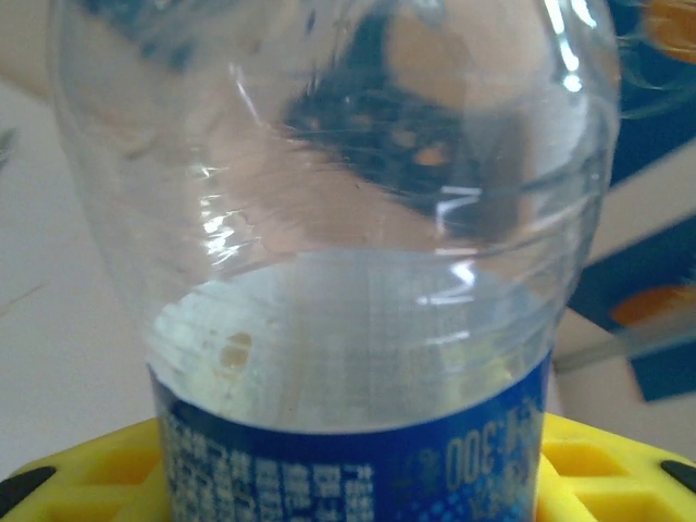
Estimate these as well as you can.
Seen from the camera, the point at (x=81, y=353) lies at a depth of 40.6 centimeters.
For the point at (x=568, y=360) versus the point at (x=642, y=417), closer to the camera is the point at (x=642, y=417).
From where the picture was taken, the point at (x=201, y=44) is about 18.2 centimeters away.
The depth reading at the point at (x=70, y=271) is 43.6 centimeters.
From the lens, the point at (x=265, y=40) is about 18.9 centimeters away.
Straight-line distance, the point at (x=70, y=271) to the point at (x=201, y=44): 35.4 centimeters.
